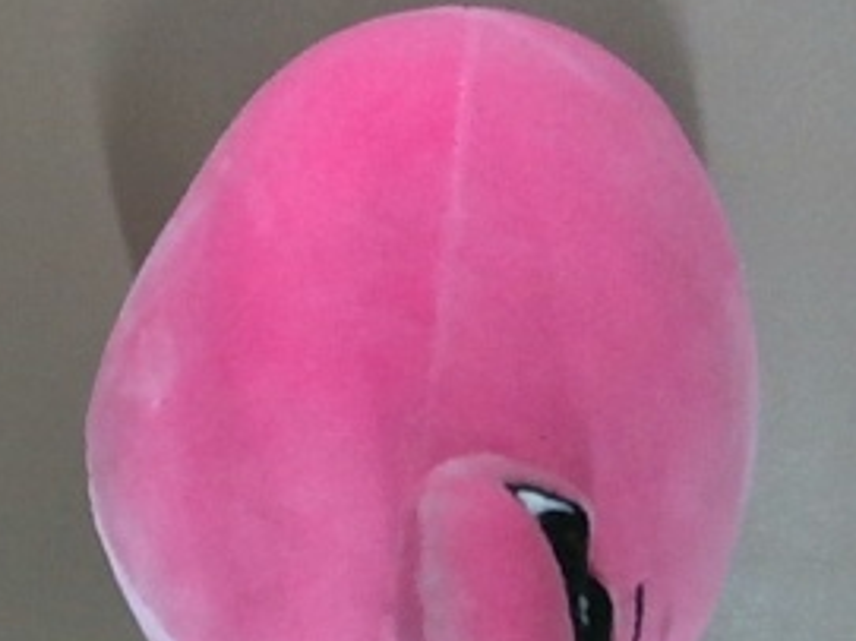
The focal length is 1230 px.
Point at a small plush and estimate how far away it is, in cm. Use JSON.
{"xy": [421, 418], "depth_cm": 20.0}
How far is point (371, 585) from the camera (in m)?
0.201
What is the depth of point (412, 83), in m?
0.239
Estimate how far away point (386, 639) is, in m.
0.202
